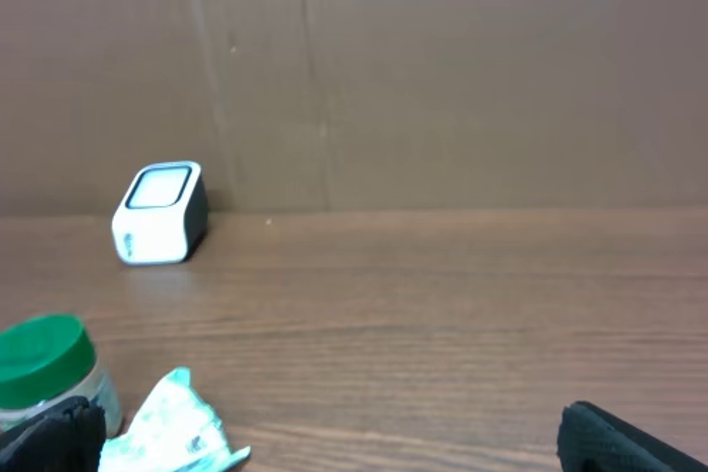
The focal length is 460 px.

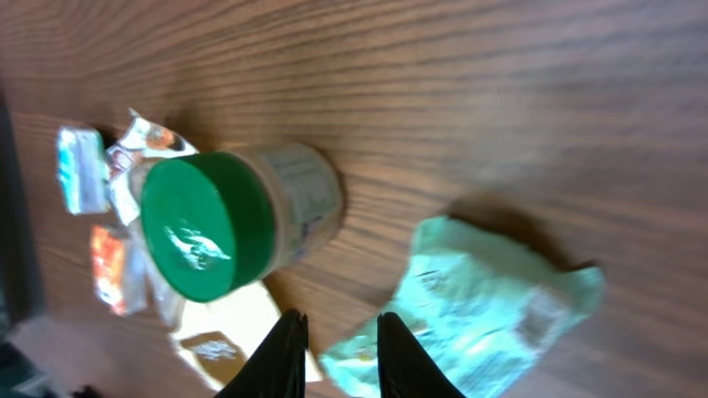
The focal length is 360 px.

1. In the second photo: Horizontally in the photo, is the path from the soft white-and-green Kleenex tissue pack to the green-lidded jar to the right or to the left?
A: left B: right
A: left
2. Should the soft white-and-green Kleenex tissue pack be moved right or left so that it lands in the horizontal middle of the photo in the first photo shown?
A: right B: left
A: right
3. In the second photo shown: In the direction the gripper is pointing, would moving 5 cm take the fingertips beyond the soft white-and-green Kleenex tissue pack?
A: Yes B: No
A: Yes
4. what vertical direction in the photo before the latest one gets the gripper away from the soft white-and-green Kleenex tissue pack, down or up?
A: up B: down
A: up
